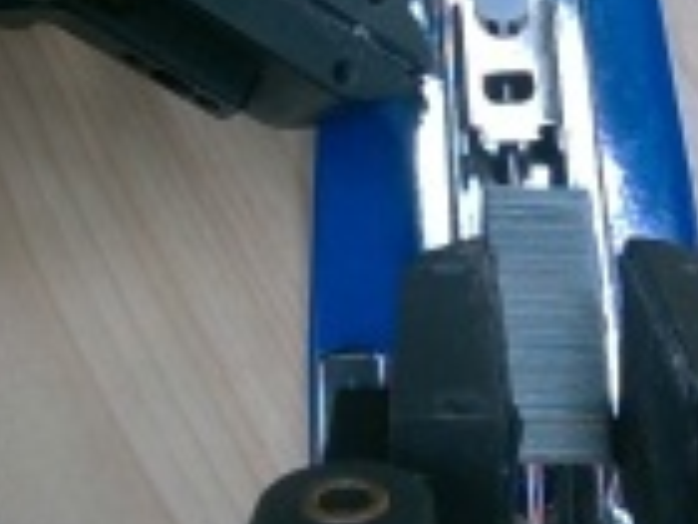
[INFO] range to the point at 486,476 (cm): 6.9
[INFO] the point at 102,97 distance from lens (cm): 17.5
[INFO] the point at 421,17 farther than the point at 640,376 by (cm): 6.0
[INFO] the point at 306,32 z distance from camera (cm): 13.3
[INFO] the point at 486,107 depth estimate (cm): 13.5
